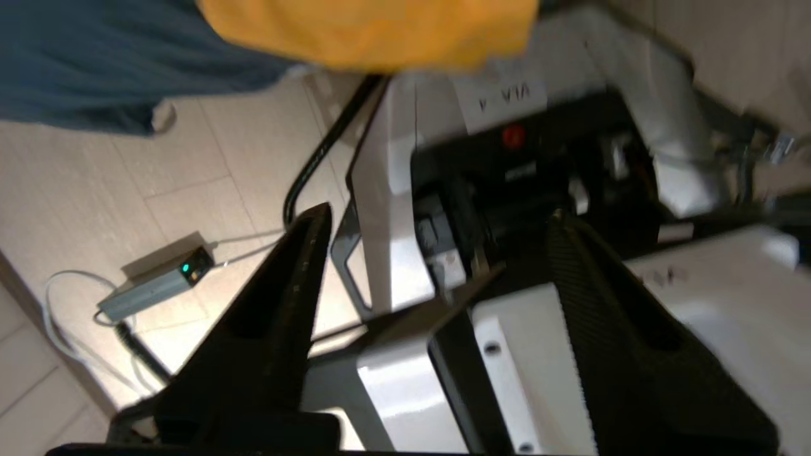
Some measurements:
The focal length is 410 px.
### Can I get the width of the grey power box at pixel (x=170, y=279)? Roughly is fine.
about 8 cm

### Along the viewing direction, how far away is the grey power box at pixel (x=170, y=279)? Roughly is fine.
about 95 cm

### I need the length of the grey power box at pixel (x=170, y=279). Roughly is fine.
about 31 cm

